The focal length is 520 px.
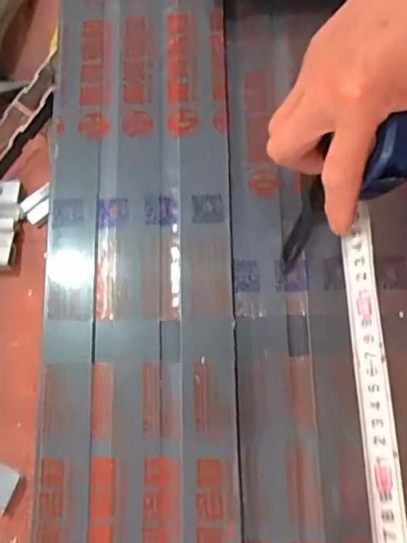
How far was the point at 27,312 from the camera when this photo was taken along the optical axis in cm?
46.0

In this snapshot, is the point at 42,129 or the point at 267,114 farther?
the point at 42,129

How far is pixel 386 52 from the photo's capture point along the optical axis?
11.13 inches

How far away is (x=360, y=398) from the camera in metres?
0.321

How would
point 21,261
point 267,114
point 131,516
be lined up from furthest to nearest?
point 21,261 > point 267,114 > point 131,516

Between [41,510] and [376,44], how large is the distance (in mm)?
345

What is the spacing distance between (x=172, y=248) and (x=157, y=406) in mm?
114

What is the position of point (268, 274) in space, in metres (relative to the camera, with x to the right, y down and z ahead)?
(0.047, 0.003, 0.389)

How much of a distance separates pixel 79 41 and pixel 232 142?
155mm

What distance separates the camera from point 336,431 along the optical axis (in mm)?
359

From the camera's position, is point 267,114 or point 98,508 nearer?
point 98,508

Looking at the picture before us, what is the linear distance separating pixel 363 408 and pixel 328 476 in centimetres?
6.3

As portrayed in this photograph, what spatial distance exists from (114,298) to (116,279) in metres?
0.014

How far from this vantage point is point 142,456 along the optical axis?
344mm

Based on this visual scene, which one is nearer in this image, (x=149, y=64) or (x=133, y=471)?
(x=133, y=471)

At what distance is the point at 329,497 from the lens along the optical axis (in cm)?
34.4

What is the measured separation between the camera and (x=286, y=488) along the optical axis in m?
0.346

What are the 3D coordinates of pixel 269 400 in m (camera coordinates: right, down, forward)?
(0.045, 0.090, 0.366)

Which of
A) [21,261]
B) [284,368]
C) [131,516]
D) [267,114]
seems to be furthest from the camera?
[21,261]

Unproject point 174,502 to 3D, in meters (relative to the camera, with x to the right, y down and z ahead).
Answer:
(-0.019, 0.153, 0.338)

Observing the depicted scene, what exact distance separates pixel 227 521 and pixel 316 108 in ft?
0.860

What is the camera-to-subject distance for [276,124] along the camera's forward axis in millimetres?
343

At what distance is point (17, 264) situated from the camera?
18.50 inches
